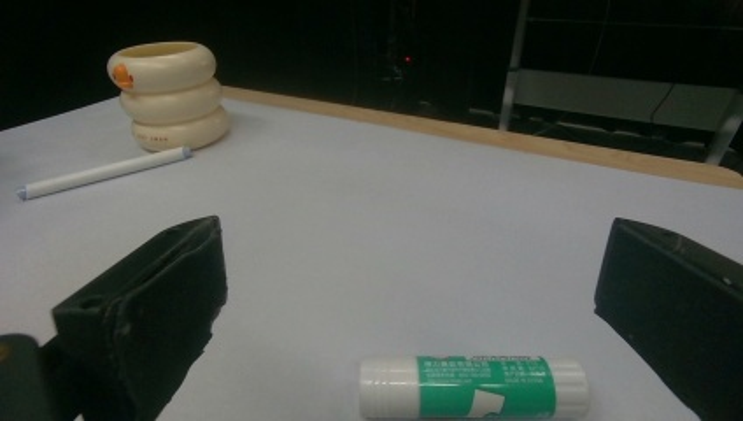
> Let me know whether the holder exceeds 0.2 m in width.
no
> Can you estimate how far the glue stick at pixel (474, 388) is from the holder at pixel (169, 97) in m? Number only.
0.377
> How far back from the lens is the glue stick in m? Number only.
0.159
